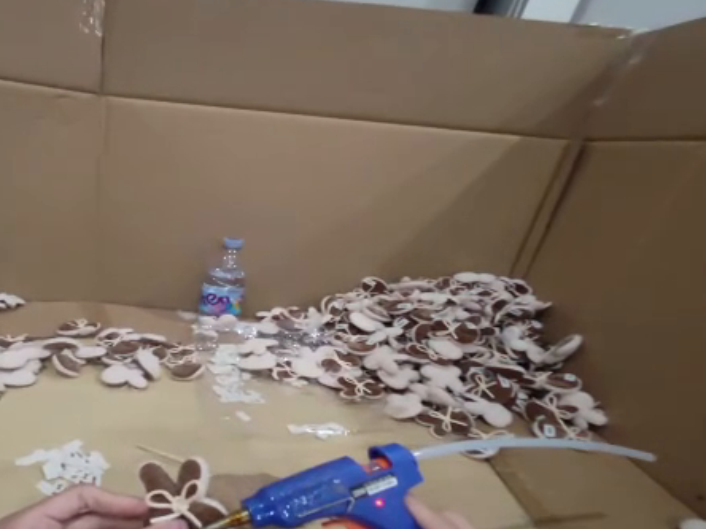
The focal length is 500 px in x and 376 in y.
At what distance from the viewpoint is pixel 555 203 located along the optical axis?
0.91 metres

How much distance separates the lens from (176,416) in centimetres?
51.1

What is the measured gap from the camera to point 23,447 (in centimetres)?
38.8

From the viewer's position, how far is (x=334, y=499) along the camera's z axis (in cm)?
24.7

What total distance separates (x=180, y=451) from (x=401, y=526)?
280mm

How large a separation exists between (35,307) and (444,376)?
63.9 centimetres

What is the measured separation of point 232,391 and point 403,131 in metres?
0.59

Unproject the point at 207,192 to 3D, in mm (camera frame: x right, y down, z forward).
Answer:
(-235, -158, 809)

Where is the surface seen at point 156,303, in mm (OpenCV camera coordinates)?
(-343, 86, 832)

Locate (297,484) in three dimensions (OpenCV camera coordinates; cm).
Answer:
(-2.6, 15.2, 24.6)

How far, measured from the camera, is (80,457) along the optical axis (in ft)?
1.29

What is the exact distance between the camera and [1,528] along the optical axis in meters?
0.18

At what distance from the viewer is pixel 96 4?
0.67m

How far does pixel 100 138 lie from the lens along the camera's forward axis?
731mm

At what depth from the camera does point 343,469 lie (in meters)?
0.26
